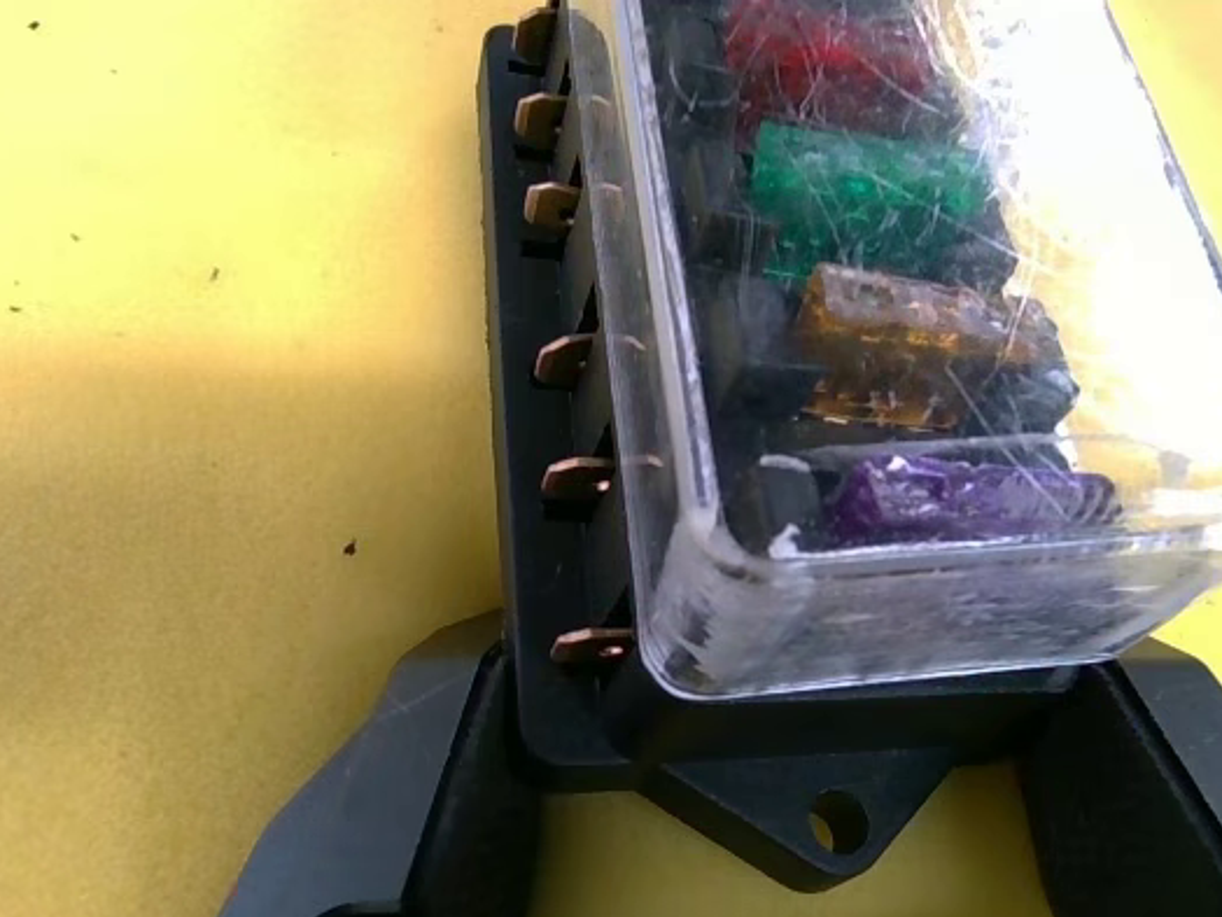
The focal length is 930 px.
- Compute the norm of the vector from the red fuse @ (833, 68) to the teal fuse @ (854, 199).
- 1.6 centimeters
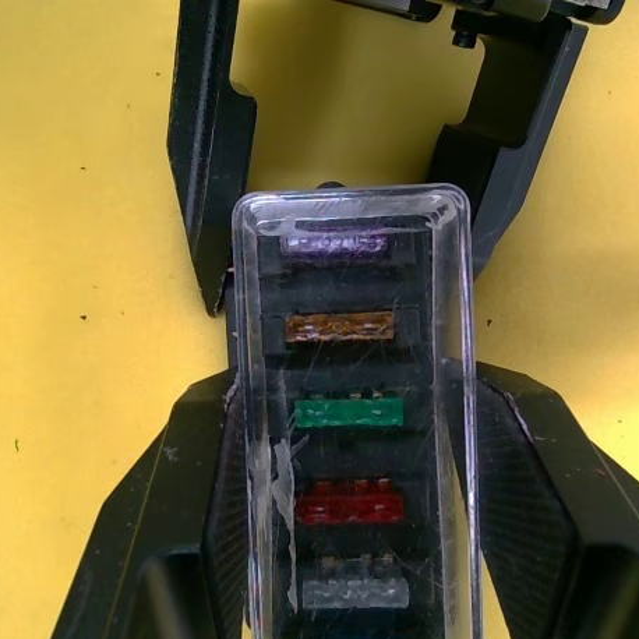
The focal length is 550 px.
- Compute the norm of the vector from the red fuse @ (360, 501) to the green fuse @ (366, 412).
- 1.5 centimeters
